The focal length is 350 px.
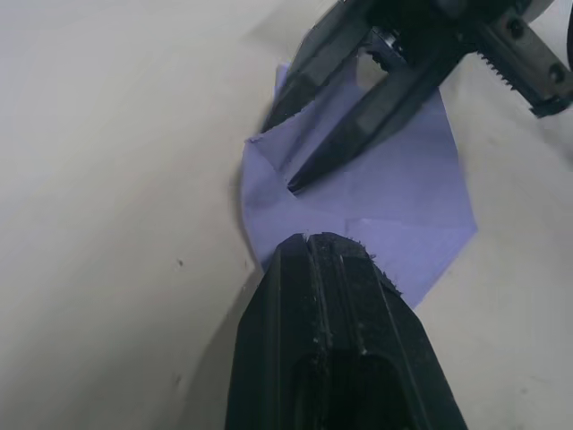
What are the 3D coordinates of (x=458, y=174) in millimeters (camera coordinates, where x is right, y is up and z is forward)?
(64, 15, 131)

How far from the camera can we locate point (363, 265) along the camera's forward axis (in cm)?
7.1

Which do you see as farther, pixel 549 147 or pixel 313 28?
pixel 549 147

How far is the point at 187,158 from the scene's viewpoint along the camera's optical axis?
0.365 ft

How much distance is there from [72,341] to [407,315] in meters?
0.074

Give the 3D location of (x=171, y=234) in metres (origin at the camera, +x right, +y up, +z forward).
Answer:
(-0.032, -0.005, 0.097)

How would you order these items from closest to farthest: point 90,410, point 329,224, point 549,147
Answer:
point 90,410
point 329,224
point 549,147

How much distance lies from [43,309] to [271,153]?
0.237 feet

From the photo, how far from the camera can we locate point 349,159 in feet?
0.354

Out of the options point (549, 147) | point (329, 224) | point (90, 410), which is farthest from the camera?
point (549, 147)

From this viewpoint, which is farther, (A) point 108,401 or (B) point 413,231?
(B) point 413,231

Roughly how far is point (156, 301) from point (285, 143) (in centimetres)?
5.9

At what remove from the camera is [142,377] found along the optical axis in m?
0.079

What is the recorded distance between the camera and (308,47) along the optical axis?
4.35 inches

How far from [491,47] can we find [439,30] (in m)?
0.017

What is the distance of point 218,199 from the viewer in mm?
106

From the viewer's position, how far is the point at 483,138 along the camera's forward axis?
0.484 ft

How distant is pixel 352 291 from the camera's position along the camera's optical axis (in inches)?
2.52

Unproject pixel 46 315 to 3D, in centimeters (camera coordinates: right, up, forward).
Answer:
(-5.6, -2.4, 8.1)

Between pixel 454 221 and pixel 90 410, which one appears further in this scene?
pixel 454 221

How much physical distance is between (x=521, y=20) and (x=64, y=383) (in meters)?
0.155

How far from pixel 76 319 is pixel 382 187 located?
96 mm

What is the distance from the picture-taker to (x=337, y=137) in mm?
107
